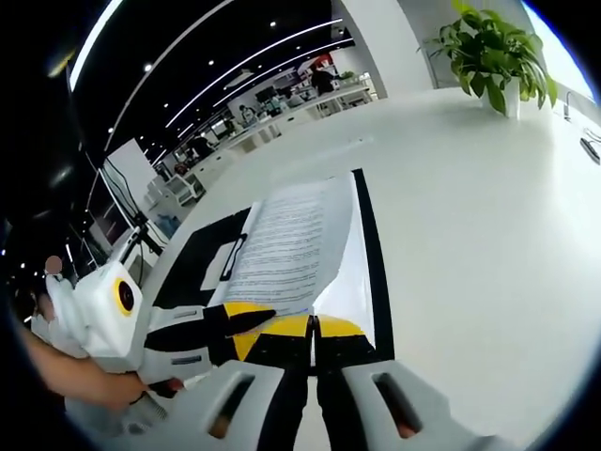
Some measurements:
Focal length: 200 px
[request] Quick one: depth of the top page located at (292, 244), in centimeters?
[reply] Around 25.5cm.
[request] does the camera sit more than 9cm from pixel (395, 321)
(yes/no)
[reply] Yes
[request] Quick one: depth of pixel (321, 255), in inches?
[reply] Roughly 8.6in.
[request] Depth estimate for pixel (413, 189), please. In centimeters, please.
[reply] About 24.3cm from the camera.
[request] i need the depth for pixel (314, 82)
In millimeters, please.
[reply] It's roughly 3518mm from the lens.
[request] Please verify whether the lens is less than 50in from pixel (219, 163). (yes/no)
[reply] No
